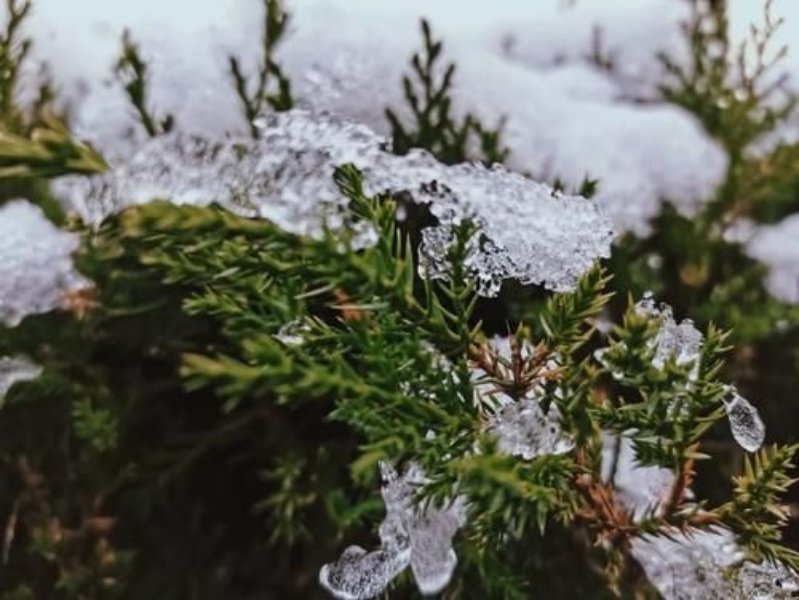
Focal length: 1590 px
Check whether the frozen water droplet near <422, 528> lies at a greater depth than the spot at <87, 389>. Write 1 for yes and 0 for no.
0

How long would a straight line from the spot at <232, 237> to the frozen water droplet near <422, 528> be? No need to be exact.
About 3 inches

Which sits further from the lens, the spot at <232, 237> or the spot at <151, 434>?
The spot at <151, 434>

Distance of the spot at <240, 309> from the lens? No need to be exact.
About 13 inches

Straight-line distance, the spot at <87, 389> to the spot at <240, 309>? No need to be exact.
About 6 inches

